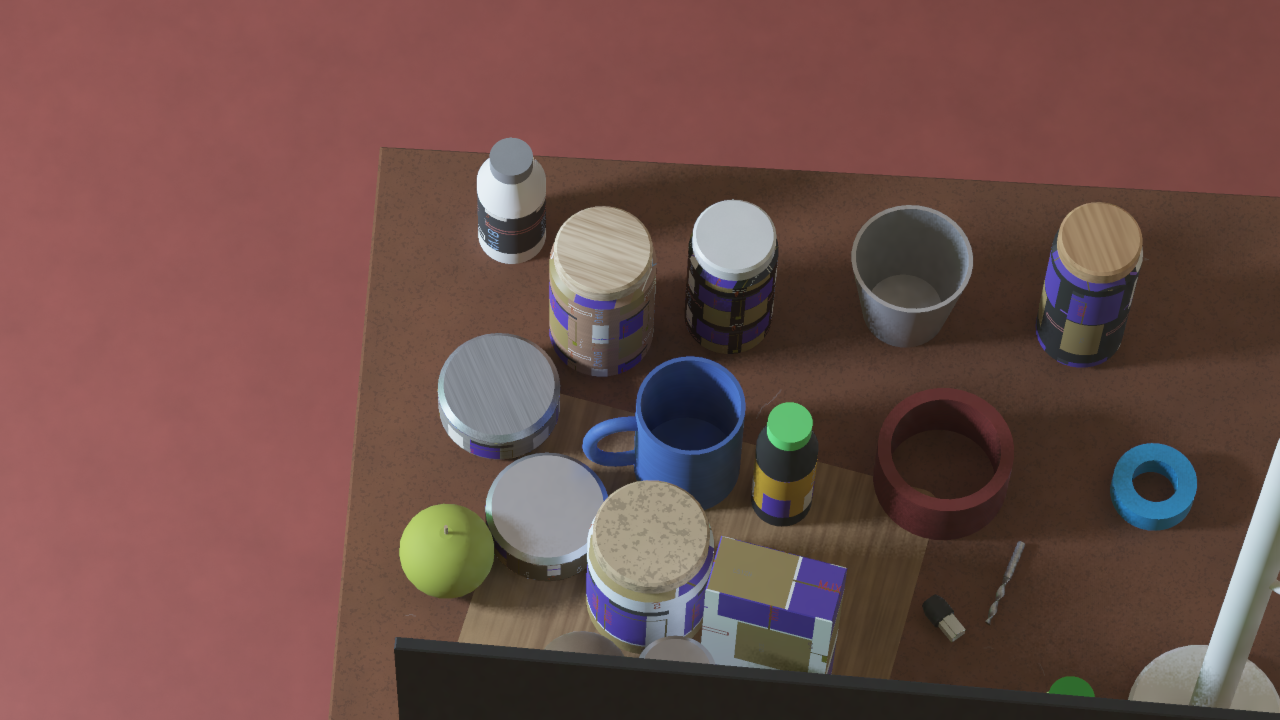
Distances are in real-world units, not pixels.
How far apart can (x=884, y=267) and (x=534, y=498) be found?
31.1cm

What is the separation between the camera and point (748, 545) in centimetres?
288.7

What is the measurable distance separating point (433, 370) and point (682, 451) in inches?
8.76

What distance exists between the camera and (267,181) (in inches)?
158.68

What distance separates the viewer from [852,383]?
3.148 m

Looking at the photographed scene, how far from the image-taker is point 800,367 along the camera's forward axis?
3.153 m

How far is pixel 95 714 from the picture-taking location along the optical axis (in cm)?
379.6

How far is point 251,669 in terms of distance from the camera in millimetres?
3817

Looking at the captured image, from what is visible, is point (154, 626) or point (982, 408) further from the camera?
point (154, 626)

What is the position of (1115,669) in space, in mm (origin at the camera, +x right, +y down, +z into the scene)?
(324, 211, 3054)

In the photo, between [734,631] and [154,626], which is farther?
[154,626]

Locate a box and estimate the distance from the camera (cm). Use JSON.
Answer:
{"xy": [772, 609], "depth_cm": 287.2}

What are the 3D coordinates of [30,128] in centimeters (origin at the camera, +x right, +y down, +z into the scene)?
(-55.1, -20.9, 405.0)

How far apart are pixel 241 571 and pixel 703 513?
967mm

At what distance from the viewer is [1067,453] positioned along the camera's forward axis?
312.7cm

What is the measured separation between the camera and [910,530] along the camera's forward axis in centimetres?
309.3

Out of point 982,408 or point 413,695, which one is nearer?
point 413,695

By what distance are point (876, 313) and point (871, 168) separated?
94.6 cm
